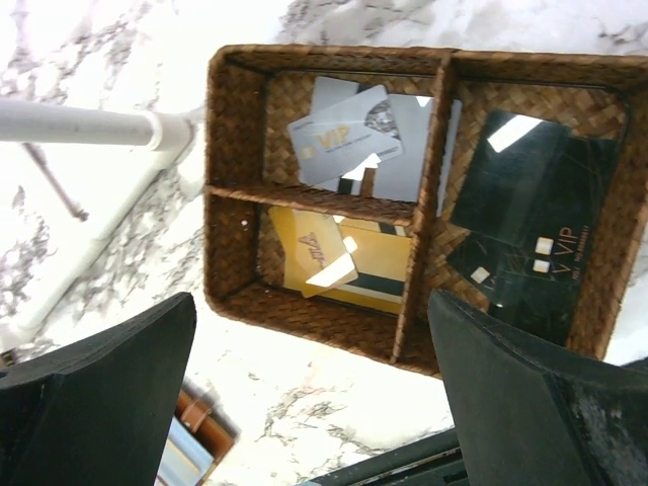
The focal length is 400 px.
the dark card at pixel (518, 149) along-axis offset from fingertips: 14.3 cm.
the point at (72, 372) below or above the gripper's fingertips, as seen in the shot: Below.
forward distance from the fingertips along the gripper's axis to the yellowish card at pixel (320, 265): 12.5 cm.
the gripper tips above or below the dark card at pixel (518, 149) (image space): Below.
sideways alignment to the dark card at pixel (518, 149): Right: 13.9 cm.
